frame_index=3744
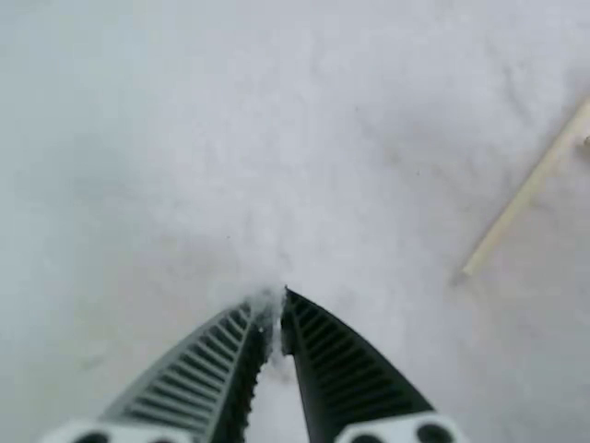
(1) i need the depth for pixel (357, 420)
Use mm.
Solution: Roughly 81 mm.
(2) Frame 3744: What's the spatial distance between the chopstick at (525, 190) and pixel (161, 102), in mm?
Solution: Roughly 169 mm.
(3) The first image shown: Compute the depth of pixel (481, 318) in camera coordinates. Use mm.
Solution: Roughly 158 mm.
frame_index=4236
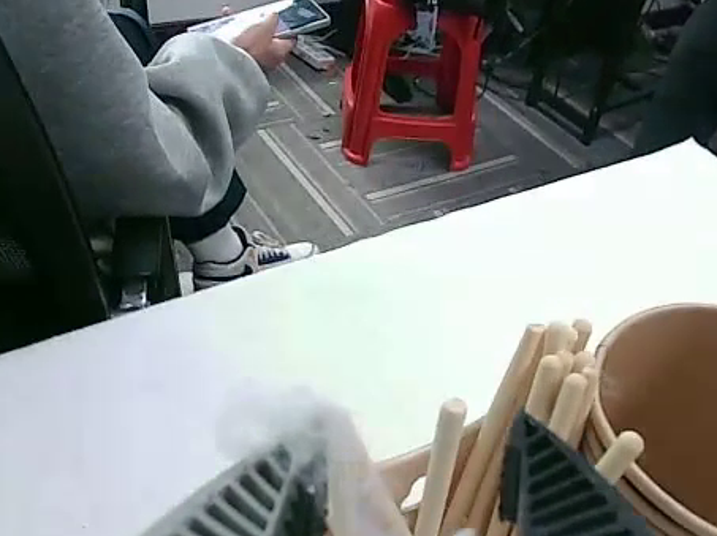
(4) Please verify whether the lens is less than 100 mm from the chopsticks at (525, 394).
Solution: No.
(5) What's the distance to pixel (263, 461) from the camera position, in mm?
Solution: Roughly 119 mm.
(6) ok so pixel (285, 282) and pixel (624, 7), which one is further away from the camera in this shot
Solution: Pixel (624, 7).
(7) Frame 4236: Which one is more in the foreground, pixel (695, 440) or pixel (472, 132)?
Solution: Pixel (695, 440).
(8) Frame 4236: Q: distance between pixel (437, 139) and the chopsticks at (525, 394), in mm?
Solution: Roughly 1755 mm.
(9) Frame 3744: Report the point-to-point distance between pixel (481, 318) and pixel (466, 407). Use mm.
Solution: Roughly 33 mm.
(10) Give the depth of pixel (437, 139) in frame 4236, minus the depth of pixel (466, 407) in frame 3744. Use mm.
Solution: 1738 mm.
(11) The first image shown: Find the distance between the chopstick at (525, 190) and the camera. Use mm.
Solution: Roughly 163 mm.
